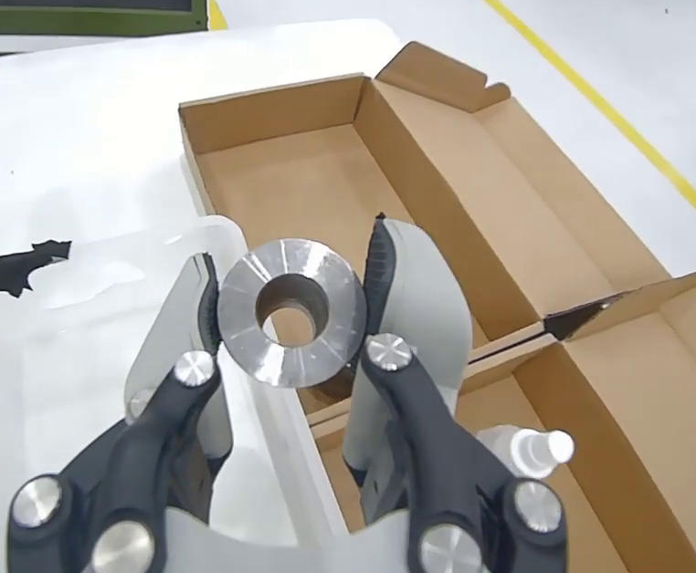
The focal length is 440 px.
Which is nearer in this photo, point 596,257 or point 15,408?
point 15,408

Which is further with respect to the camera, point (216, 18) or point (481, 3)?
point (481, 3)

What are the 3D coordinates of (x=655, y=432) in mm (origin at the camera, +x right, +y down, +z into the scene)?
(228, 109, 344)

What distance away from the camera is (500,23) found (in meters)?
2.02

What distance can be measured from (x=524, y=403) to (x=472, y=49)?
1.88 m

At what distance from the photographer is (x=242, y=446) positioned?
0.33 m

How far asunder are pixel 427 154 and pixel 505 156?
189mm

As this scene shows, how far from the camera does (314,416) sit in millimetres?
288

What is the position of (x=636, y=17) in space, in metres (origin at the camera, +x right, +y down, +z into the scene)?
(1.595, -1.480, 2.358)

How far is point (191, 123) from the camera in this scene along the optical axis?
41.1cm

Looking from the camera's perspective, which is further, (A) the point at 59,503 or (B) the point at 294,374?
(B) the point at 294,374

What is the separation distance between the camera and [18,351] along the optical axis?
1.059 feet

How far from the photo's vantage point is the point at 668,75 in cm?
209.7

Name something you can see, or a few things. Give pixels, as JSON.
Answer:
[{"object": "shiny metal ring", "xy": [290, 327]}]

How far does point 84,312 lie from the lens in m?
0.33

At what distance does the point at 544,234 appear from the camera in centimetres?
46.4

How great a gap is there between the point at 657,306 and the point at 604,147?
59.72 inches

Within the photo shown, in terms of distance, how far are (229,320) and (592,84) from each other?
2292 mm
